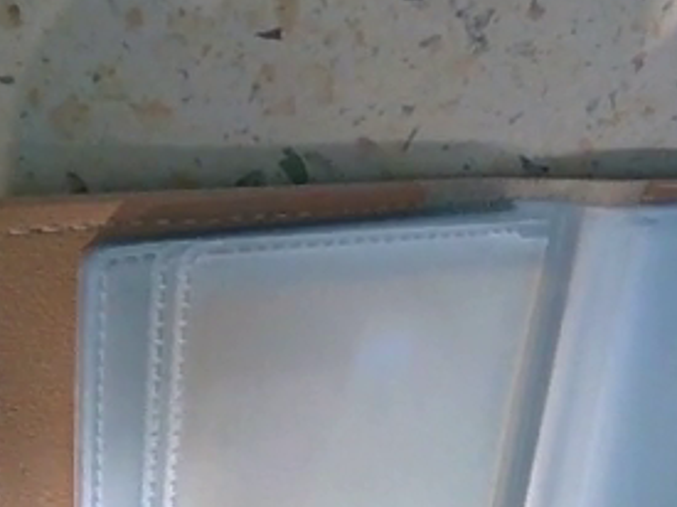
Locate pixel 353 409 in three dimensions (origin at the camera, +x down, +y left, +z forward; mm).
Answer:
(20, -2, 121)

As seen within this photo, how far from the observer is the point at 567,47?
0.452 ft

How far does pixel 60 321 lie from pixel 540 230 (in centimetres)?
6.6

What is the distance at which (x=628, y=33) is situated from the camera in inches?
5.64

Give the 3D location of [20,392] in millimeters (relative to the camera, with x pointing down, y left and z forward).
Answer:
(15, 33, 101)

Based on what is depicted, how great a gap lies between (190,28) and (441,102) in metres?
0.04

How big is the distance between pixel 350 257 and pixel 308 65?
0.02 m

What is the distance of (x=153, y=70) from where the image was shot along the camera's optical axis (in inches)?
4.19

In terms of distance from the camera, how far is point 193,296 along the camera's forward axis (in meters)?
0.10

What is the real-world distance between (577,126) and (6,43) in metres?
0.08

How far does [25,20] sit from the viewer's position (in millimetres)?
98

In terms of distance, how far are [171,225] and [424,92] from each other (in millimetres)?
39

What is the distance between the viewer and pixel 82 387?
0.10m

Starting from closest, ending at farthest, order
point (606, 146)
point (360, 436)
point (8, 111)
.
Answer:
point (8, 111) → point (360, 436) → point (606, 146)

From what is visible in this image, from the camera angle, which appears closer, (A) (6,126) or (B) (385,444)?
(A) (6,126)

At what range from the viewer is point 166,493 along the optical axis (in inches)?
4.32

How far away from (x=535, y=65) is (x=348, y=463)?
0.06 metres

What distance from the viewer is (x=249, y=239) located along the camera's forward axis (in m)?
0.11

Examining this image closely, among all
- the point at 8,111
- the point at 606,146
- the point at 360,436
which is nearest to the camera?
the point at 8,111

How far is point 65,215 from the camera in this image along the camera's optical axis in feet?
0.33

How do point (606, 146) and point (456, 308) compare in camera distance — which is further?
point (606, 146)

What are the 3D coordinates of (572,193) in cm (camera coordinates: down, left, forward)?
(-0.9, -3.5, 14.1)

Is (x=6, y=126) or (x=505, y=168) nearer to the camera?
(x=6, y=126)
